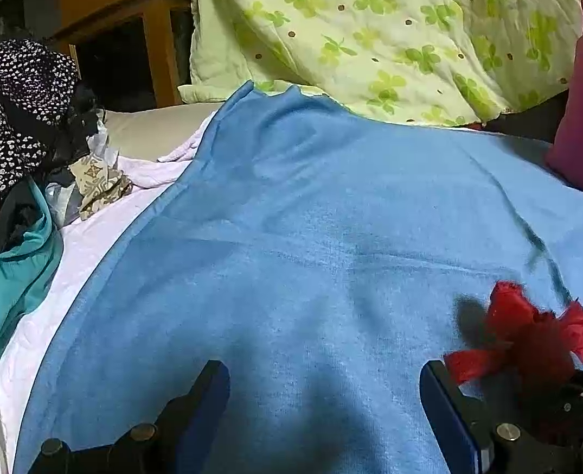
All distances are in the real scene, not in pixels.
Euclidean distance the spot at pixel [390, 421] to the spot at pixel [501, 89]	37 in
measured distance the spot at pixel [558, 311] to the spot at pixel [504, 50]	31 in
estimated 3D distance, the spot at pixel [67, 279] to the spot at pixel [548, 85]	41 in
